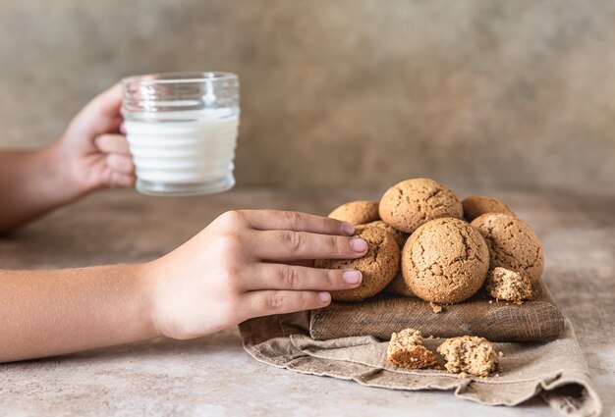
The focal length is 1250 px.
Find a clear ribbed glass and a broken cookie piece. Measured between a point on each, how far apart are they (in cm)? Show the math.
Clear ribbed glass: at (182, 131), depth ≈ 97.3 cm
Broken cookie piece: at (469, 355), depth ≈ 76.2 cm
Gap in the image plane ≈ 24.7 cm
Depth gap = 97.3 - 76.2 = 21.1 cm
Distance = sqrt(gap in the image plane^2 + depth gap^2) = sqrt(24.7^2 + 21.1^2) = 32.5 cm
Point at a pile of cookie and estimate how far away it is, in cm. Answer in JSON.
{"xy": [439, 263], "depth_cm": 79.1}
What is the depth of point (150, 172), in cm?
100.0
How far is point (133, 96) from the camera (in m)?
0.987
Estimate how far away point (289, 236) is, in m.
0.794
